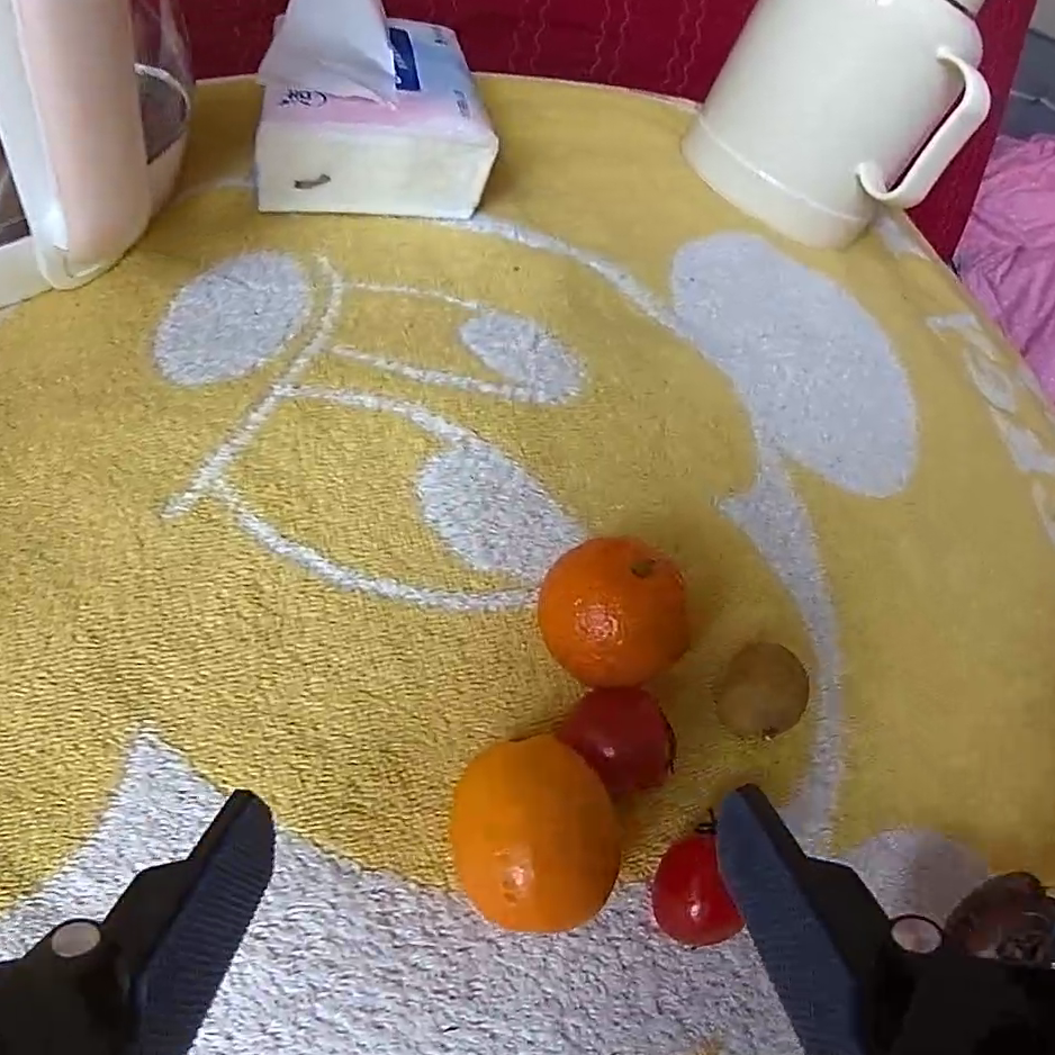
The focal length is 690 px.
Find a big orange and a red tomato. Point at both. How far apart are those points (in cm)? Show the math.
Big orange: pixel (535, 831), depth ≈ 13.7 cm
Red tomato: pixel (692, 908), depth ≈ 14.9 cm
Difference in the image plane ≈ 4.6 cm
Depth difference = 14.9 - 13.7 = 1.2 cm
Distance = sqrt(difference in the image plane^2 + depth difference^2) = sqrt(4.6^2 + 1.2^2) = 4.8 cm
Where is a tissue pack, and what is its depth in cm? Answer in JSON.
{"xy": [423, 151], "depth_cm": 22.3}
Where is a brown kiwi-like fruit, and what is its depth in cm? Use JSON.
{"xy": [760, 694], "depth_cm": 17.7}
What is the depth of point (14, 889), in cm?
12.9
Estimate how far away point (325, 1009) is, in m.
0.139
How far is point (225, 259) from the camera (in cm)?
22.0
